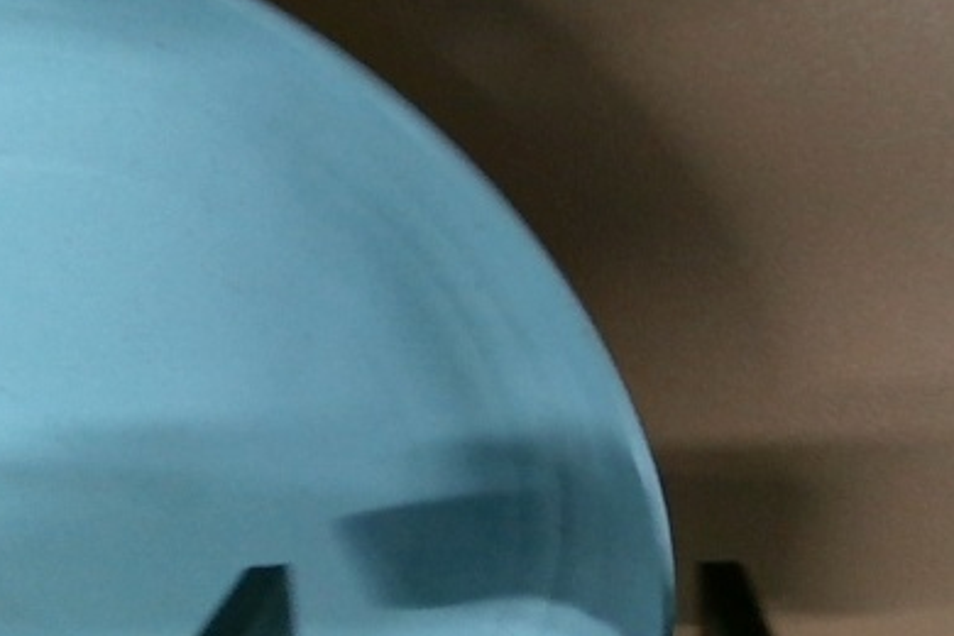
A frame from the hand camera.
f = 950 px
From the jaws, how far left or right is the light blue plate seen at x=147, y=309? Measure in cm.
left by 5.4 centimeters

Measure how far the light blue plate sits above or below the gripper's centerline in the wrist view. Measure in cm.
up by 5.2 centimeters

